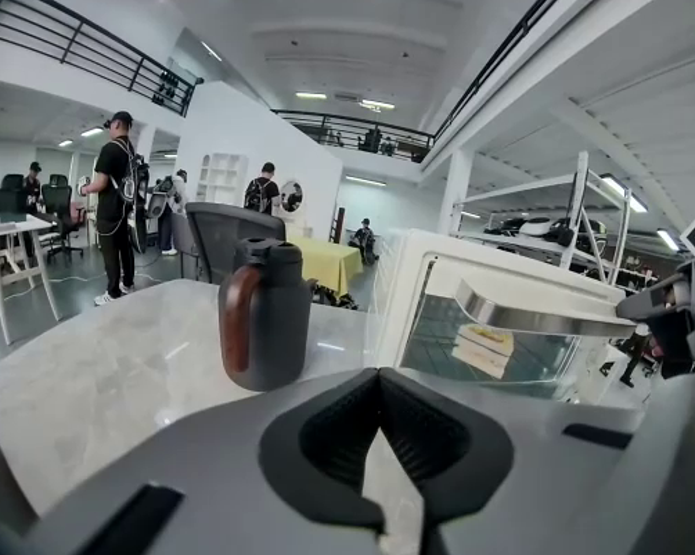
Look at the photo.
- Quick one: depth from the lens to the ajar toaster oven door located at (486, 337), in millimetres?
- 263 millimetres
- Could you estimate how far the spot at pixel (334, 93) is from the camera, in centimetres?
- 545.2 centimetres
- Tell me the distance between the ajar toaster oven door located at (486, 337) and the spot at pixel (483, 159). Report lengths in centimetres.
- 372.7 centimetres
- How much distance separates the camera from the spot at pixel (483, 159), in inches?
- 105.6 inches
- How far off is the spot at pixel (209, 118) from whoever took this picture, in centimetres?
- 322.5 centimetres
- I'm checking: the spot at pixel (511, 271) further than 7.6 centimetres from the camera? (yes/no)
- Yes
